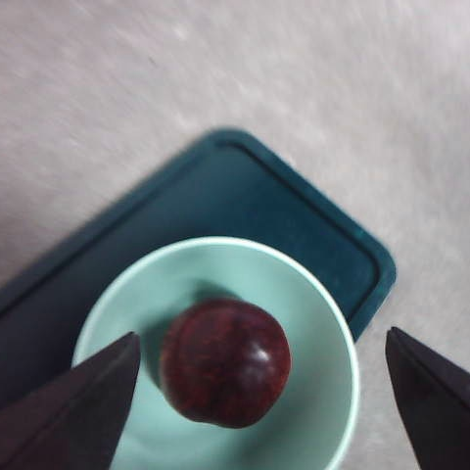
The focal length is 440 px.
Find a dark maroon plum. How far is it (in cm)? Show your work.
Position in the image: (226, 361)
Edges: (162, 350), (288, 374)
Span in the image = √((288 - 162)² + (374 - 350)²) = 128 px
Physical span ≈ 6.0 cm
Distance = focal length × physical span / span in the image = 440 × 6.0 / 128 = 20.6 cm
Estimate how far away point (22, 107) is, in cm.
29.0
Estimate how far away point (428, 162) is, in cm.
35.5
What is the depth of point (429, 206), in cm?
33.5
